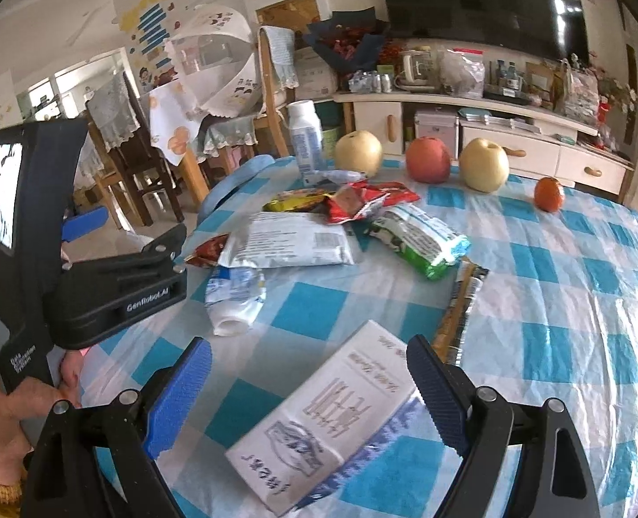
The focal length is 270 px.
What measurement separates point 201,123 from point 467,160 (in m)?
1.40

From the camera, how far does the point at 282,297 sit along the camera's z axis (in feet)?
0.85

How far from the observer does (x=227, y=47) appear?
3.295 ft

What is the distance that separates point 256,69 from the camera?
1.06 metres

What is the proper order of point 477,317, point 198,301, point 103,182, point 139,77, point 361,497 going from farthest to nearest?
point 139,77 → point 103,182 → point 198,301 → point 477,317 → point 361,497

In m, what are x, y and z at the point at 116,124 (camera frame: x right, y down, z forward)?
(-0.991, -0.677, 0.939)

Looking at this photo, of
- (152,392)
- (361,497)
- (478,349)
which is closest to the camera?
(152,392)

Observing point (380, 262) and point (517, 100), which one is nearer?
point (380, 262)

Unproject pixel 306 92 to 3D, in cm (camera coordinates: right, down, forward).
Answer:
(-6.7, -95.1, 134.4)

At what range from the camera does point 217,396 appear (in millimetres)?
186

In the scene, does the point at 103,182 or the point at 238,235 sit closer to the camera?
the point at 238,235

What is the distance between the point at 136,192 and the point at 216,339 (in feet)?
5.29

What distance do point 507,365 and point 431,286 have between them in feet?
0.34

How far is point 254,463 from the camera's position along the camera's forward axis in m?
0.12

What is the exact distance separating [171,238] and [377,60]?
1.47m

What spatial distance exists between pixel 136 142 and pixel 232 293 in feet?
4.52

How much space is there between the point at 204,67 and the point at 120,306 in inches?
57.89

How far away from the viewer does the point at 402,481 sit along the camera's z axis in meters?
0.12

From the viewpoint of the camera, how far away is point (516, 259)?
238 mm

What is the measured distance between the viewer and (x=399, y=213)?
278 mm

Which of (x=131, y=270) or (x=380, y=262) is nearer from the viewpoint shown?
(x=131, y=270)

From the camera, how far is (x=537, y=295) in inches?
7.83

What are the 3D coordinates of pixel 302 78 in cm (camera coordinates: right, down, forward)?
(-8.8, -102.9, 130.4)
